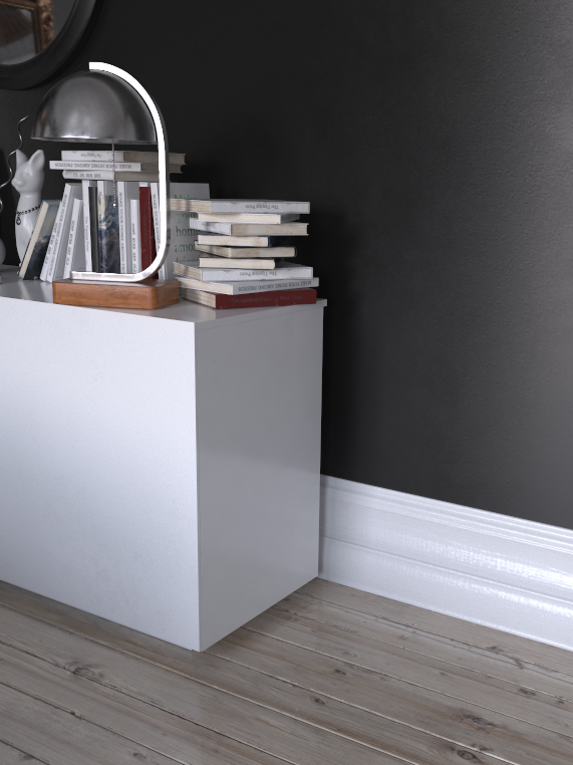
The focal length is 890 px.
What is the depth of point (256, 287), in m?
2.41
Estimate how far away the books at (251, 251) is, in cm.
244.3
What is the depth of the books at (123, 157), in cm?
263.5
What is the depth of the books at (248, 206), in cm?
239.2
